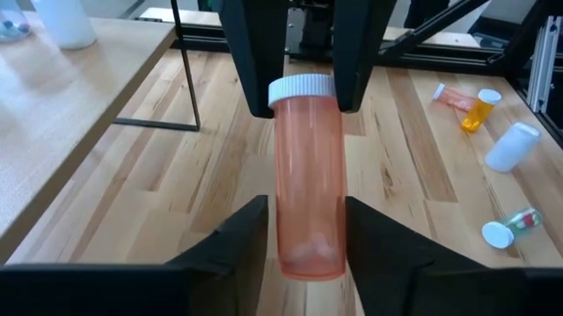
Does the pink medicine bottle at x=303, y=104 measure less than 5 cm in width? Return a boolean.
Answer:
true
If the gripper picked up the cap at x=313, y=84, would it bring it closer to the camera or farther from the camera to place it at the white bottle at x=515, y=145?
Answer:
farther
Identify the direction, left or right, in which the white bottle at x=515, y=145 must move to be horizontally centred in the picture.
Answer:
left
Which is true of the white bottle at x=515, y=145 compared with the pink medicine bottle at x=303, y=104: it is farther from the camera, or it is closer to the camera?
Answer:
farther
The white bottle at x=515, y=145 is fixed in place; which horizontal direction should the cap at x=313, y=84 be shifted to reach it?
Answer:
right
Toward which side of the frame must the pink medicine bottle at x=303, y=104 be moved to get to the white bottle at x=515, y=145? Say left or right.
Answer:
right
